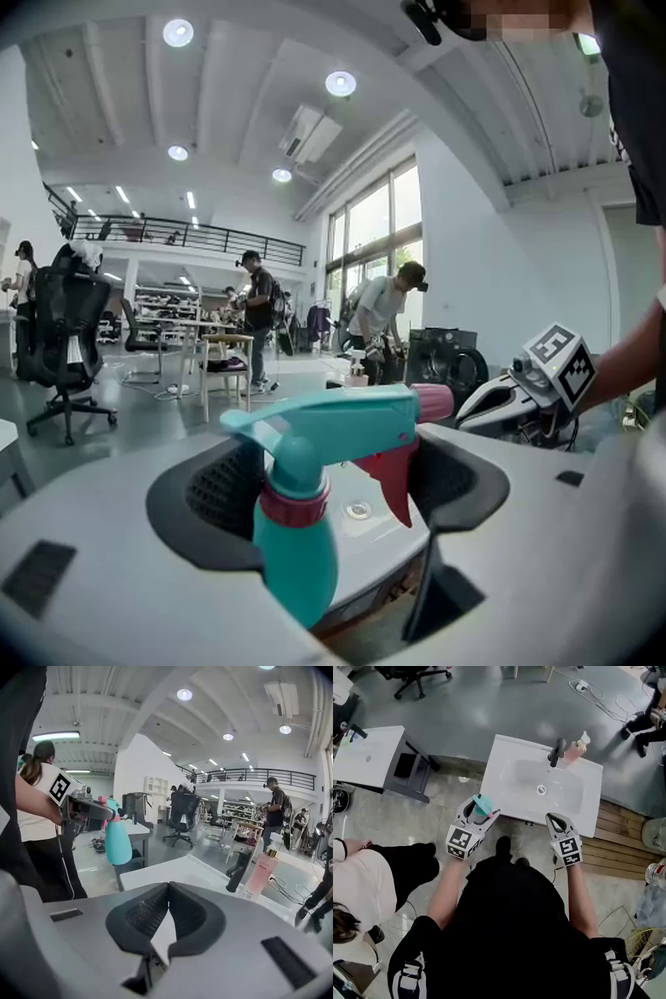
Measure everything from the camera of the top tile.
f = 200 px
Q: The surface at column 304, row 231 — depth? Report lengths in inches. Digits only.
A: 273.5
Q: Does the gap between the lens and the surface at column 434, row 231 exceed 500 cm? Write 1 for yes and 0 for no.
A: 0
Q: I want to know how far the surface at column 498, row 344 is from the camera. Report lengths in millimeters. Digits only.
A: 2003
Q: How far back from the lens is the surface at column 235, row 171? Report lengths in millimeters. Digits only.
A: 5112
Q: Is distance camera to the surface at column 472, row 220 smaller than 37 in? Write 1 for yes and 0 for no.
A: 0
